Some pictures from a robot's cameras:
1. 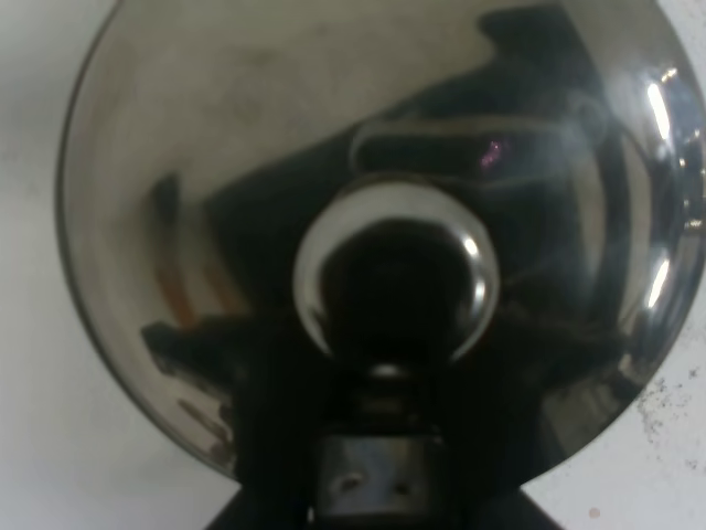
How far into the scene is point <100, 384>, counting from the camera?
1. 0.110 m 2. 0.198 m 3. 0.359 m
2.
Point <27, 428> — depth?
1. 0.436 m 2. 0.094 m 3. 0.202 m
3.
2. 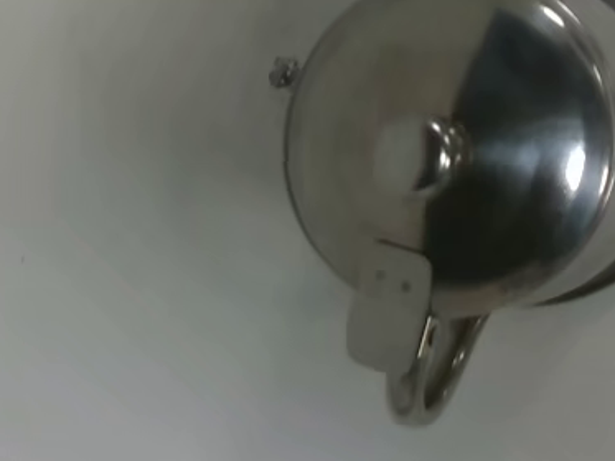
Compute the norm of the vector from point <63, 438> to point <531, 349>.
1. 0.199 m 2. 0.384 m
1.
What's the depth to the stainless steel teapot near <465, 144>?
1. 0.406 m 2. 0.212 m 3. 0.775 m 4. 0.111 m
2.
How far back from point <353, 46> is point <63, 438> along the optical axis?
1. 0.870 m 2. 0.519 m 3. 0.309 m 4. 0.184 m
4.
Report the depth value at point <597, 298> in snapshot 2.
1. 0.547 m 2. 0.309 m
2.
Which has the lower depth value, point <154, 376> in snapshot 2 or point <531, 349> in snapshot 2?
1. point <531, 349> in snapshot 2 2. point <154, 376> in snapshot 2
1.
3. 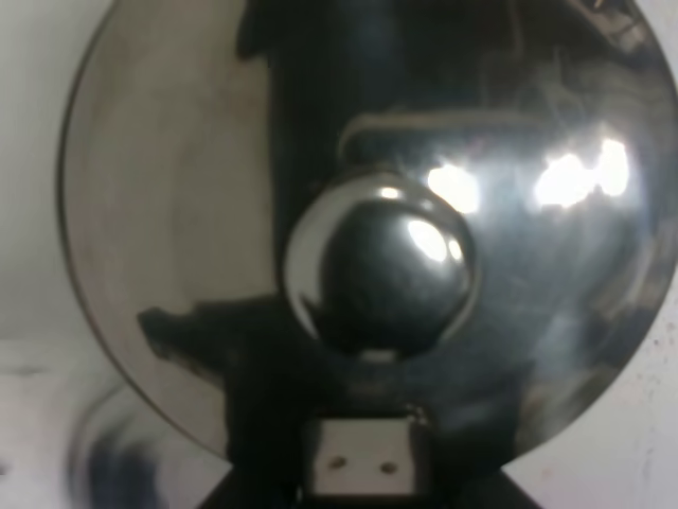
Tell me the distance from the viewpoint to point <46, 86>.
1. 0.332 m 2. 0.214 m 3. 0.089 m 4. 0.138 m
2.
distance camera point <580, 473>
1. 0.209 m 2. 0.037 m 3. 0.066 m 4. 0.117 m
1.
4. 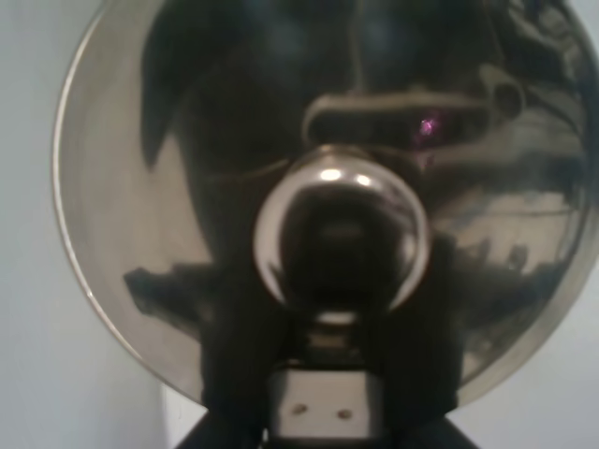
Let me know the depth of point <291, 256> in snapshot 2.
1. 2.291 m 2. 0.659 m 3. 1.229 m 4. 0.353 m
4.
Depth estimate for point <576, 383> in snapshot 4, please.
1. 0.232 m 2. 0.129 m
1.
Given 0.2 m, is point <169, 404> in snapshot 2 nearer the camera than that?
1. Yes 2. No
2.
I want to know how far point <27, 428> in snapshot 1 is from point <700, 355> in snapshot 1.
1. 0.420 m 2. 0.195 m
2.
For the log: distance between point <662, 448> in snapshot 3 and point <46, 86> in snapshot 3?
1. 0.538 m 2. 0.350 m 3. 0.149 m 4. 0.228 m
4.
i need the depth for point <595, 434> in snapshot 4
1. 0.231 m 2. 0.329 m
1.
